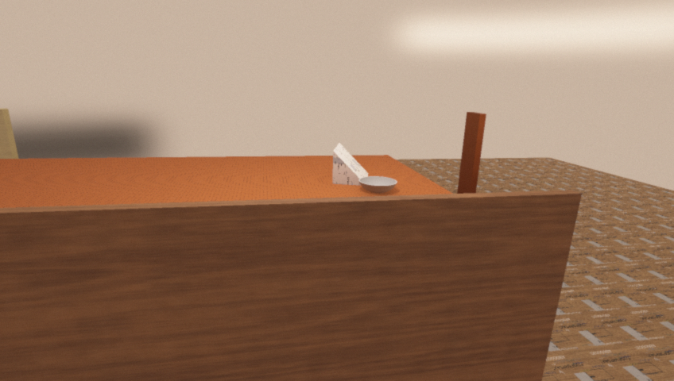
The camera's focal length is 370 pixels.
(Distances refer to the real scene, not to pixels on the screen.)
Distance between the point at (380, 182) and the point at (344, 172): 10 centimetres
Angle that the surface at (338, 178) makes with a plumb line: 0 deg
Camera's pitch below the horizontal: 16 deg
